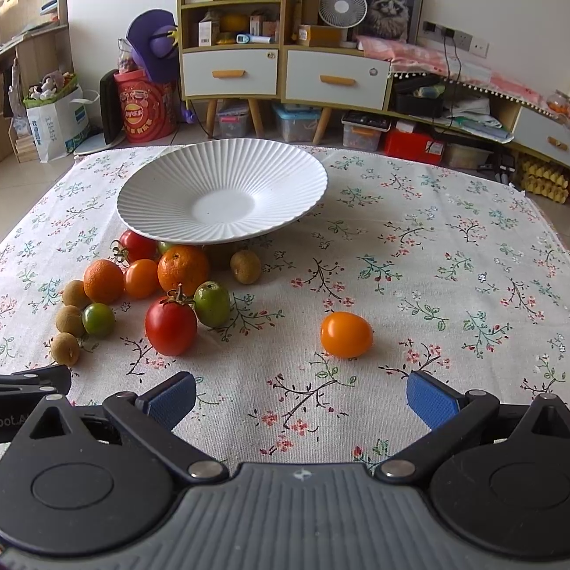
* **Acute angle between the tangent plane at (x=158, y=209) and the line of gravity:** 64°
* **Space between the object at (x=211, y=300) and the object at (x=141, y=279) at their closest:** 2.0 inches
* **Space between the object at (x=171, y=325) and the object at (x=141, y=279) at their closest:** 1.7 inches
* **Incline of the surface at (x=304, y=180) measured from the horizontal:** 30°
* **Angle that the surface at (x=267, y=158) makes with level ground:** 26°
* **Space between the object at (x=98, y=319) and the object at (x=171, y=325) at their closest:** 1.7 inches
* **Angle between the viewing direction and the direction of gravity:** 42°
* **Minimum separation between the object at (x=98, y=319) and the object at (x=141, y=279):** 0.8 inches
